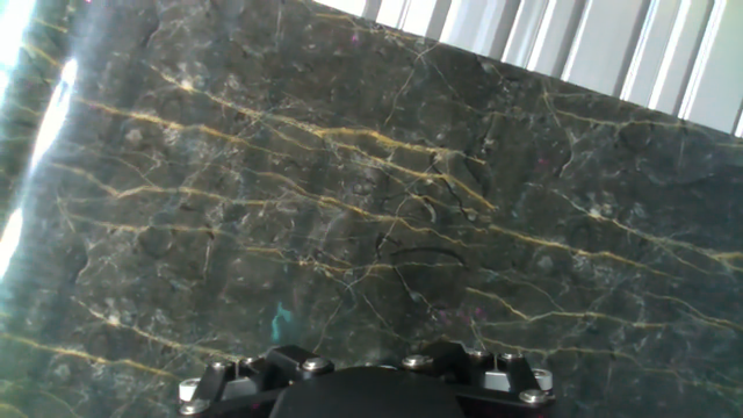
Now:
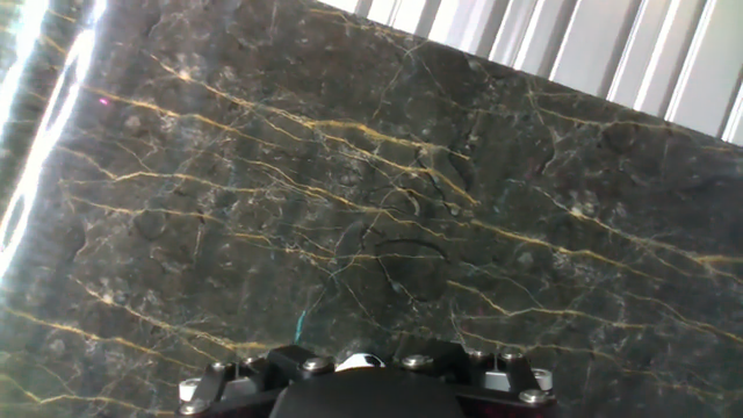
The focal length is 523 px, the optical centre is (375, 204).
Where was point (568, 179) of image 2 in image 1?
[585, 181]
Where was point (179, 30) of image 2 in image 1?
[179, 39]
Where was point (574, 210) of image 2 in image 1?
[592, 212]
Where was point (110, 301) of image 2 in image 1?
[117, 322]
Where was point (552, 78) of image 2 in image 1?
[566, 79]
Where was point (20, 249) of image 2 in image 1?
[17, 272]
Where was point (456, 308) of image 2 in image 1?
[476, 315]
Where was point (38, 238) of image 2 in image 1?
[37, 260]
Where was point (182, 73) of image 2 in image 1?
[184, 83]
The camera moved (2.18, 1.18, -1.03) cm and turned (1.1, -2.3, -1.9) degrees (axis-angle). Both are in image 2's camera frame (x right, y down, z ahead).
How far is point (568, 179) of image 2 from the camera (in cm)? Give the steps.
In image 1: (585, 181)
Lens distortion: small
With the camera's turn undone = (585, 181) rotated by (-1.1, 2.3, 1.9) degrees = (610, 198)
Parallax in x = 610 − 568 = 42 px
Pixels from centre = 610 − 375 = 235 px
Depth = (focal length × move right − pixels from centre × move ahead) / parallax = (523 × 2.18 − 235 × (-1.03)) / 42 = (1140.14 − (-242.05)) / 42 = 1382.19 / 42 = 32.9 cm
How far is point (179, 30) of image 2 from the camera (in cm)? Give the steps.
In image 1: (179, 39)
Lens distortion: small
With the camera's turn undone = (179, 39) rotated by (-1.1, 2.3, 1.9) degrees = (209, 46)
Parallax in x = 209 − 179 = 30 px
Pixels from centre = 209 − 375 = -166 px
Depth = (focal length × move right − pixels from centre × move ahead) / parallax = (523 × 2.18 − (-166) × (-1.03)) / 30 = (1140.14 − 170.98) / 30 = 969.16 / 30 = 32.3 cm
